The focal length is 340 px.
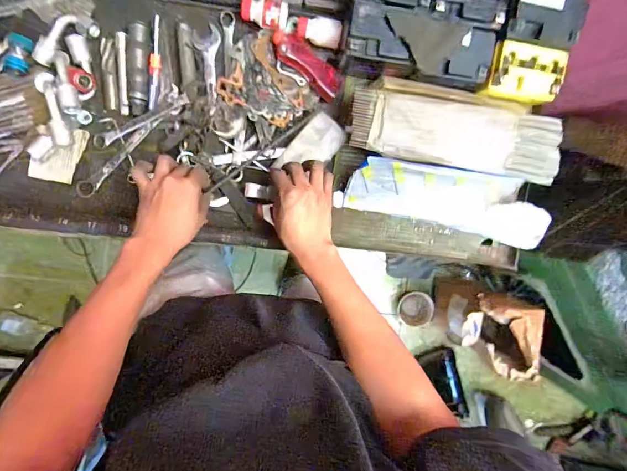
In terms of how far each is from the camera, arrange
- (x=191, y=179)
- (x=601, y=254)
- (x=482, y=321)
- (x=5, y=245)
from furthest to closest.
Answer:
(x=5, y=245)
(x=482, y=321)
(x=601, y=254)
(x=191, y=179)

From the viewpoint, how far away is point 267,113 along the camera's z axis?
52.9 centimetres

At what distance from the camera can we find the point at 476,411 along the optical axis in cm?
137.9

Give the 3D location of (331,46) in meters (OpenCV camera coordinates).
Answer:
(0.028, -0.294, 0.536)

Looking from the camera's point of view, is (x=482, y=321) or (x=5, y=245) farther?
(x=5, y=245)

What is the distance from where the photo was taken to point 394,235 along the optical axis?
61.3 centimetres

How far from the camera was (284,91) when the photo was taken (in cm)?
54.1

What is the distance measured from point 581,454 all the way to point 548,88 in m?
1.602

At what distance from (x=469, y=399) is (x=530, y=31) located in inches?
52.82

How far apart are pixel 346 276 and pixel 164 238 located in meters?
0.232

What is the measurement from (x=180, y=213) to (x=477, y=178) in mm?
456

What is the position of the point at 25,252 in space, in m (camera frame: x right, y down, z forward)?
(-1.010, 0.059, 1.206)

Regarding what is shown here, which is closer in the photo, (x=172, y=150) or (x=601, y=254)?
(x=172, y=150)

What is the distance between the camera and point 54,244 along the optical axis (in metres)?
1.213

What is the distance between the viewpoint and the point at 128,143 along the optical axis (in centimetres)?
53.4

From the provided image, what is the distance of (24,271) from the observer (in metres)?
1.211

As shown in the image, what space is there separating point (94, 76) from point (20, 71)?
0.335ft

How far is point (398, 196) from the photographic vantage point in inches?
23.03

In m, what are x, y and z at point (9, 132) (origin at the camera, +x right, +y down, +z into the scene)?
(-0.462, -0.156, 0.522)

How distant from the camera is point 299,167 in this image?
49.0 centimetres

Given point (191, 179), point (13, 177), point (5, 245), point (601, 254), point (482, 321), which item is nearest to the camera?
point (191, 179)

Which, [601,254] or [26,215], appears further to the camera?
[601,254]

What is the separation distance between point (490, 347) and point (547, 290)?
250 millimetres
